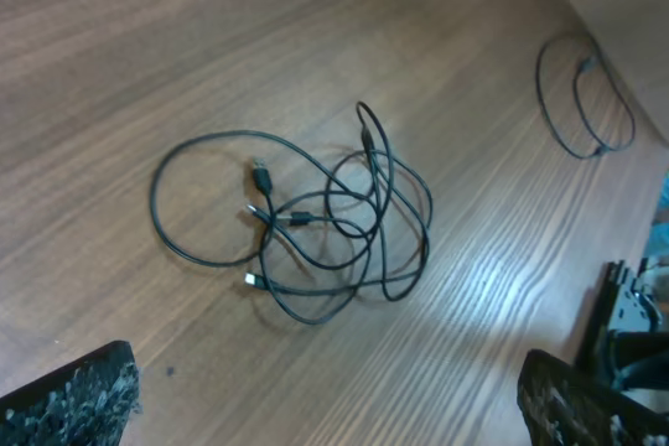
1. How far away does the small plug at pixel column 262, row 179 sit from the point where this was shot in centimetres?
33.3
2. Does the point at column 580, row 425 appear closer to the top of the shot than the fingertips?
no
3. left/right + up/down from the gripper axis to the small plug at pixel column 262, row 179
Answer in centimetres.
5.8 to the left; 4.1 down
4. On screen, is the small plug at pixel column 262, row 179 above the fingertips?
yes
